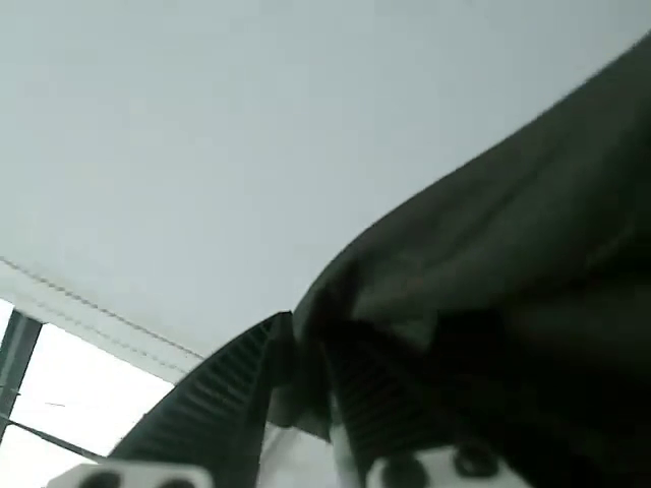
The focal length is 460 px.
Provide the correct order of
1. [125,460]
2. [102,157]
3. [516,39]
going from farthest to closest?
[102,157], [516,39], [125,460]

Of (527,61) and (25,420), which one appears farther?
(25,420)

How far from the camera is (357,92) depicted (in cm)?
52.3

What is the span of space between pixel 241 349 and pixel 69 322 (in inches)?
23.71

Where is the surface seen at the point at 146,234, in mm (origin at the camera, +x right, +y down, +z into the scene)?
(-230, -14, 599)

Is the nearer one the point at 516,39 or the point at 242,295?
the point at 516,39

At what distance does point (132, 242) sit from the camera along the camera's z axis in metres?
0.60

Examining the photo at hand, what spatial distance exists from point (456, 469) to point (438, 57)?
50.8 centimetres

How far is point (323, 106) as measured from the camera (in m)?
0.53

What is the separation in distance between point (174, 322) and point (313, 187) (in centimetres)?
27.2

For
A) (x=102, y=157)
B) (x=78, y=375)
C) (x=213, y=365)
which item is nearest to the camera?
(x=213, y=365)

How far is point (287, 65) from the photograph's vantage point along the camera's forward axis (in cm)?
52.1

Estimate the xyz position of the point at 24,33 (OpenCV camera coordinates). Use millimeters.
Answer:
(-340, -242, 521)

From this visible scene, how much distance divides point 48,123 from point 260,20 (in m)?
0.29

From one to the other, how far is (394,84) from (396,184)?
4.44 inches

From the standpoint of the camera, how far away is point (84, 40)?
52.3 centimetres

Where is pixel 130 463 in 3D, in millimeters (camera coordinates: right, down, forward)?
(-32, 36, 75)

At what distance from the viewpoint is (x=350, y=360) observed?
112mm

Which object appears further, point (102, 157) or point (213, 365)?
point (102, 157)

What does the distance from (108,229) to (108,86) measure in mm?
178

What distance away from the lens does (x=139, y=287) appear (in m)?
0.62

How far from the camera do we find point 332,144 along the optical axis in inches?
21.43

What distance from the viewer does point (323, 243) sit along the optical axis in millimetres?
582
